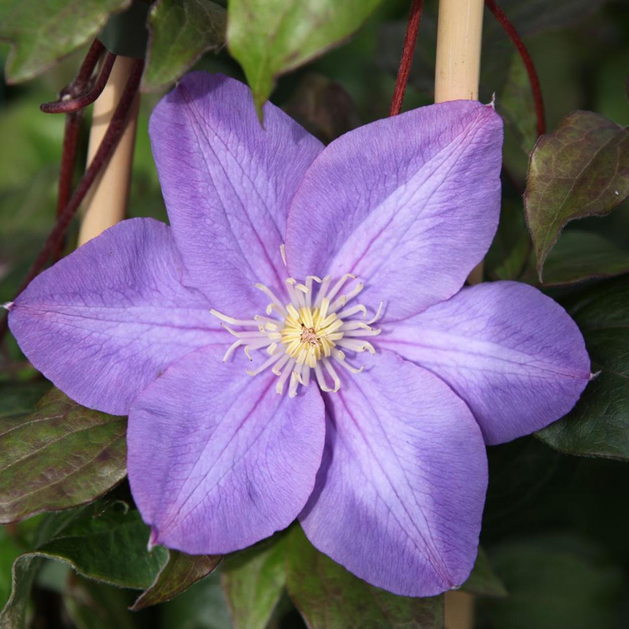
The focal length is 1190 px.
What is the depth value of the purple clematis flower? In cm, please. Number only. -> 29.7
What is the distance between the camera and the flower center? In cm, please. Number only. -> 29.8
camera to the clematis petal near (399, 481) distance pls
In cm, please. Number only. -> 28.3
